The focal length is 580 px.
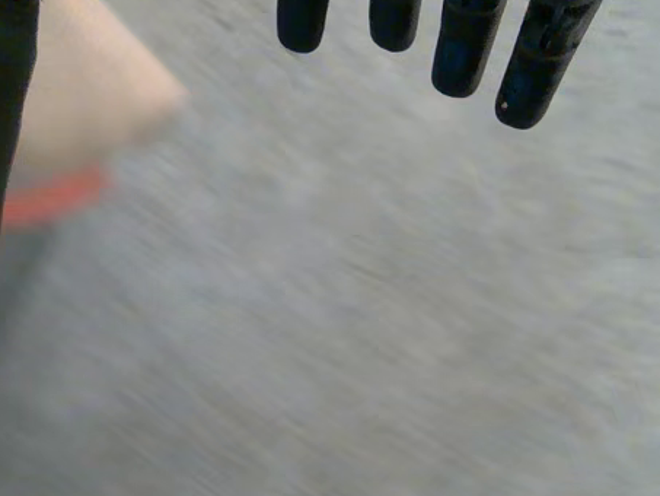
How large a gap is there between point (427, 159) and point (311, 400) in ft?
1.096

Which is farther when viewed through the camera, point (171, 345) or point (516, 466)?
point (516, 466)

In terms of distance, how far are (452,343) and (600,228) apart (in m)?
0.228

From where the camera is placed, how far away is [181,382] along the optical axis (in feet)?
2.297

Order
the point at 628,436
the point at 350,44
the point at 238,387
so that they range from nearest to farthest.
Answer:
the point at 350,44 < the point at 238,387 < the point at 628,436

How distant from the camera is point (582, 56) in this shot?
649 mm

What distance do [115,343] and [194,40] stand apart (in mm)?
359

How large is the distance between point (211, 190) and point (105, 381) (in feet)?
0.904

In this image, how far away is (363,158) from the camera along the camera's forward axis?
2.117ft

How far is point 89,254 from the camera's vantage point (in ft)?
2.053

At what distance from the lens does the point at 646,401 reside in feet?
2.725

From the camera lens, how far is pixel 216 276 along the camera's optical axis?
0.661m

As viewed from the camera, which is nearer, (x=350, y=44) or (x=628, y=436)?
(x=350, y=44)

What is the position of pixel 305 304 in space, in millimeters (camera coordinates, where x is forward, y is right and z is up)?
(692, -31, -68)

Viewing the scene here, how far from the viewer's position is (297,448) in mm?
761

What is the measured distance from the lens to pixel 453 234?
0.694 m

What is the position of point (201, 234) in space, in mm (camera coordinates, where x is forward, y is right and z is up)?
(641, -145, 15)

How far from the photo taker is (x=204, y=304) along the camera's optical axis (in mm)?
670

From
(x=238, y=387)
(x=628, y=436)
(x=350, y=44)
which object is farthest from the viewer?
(x=628, y=436)

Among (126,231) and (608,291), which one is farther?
(608,291)

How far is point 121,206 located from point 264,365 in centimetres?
26.0

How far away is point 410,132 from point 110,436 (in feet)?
1.726

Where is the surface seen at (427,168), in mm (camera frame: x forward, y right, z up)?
(662, 109, 89)
